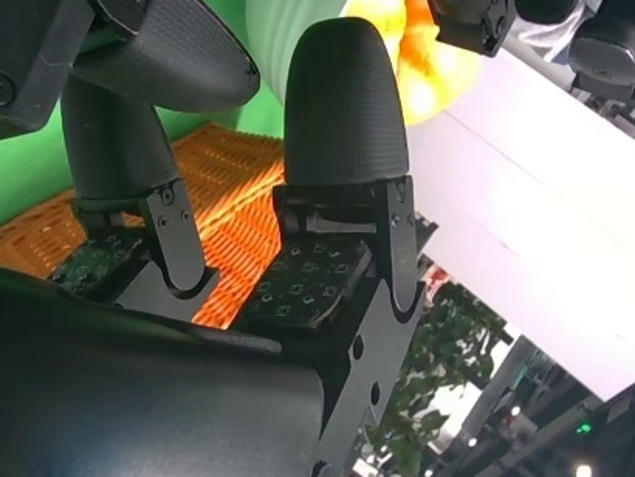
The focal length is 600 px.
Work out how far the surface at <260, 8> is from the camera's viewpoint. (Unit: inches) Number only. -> 14.1
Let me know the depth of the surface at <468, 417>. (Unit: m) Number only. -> 5.749
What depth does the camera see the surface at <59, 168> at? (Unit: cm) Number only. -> 35.4
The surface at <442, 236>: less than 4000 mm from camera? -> Yes
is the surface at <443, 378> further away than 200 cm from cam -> Yes
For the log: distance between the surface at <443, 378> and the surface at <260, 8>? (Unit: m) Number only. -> 4.638
